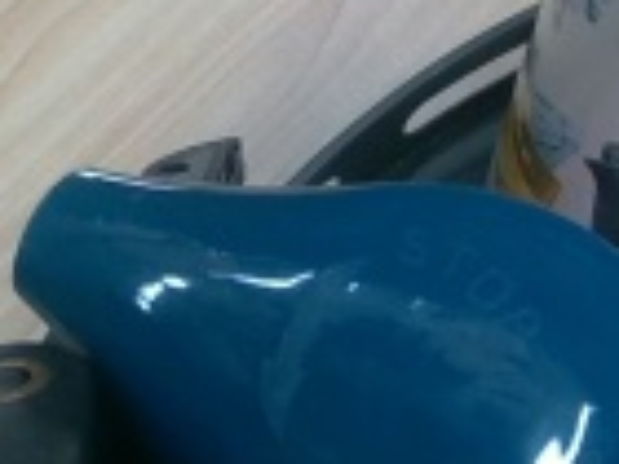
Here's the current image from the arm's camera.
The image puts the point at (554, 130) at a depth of 6.3 in.
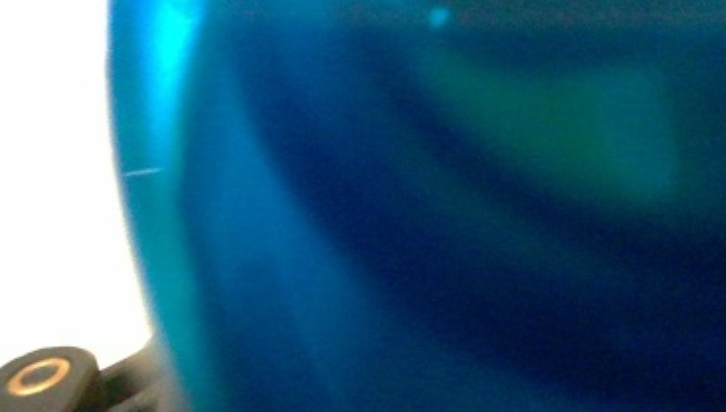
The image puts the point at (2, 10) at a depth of 9.3 in.
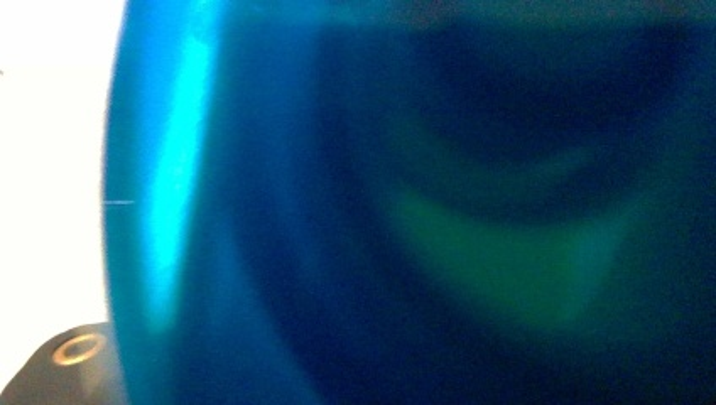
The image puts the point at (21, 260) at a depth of 7.8 in.
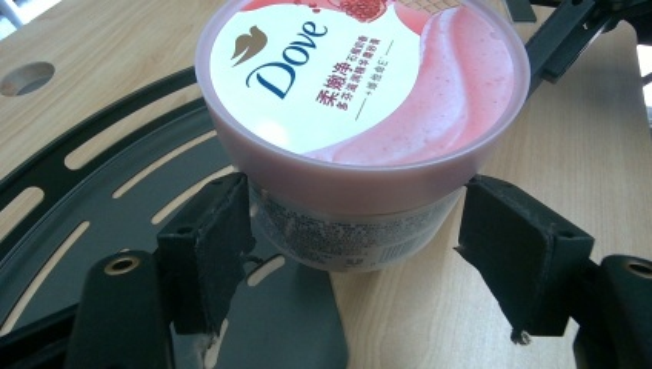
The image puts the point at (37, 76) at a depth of 12.7 in.
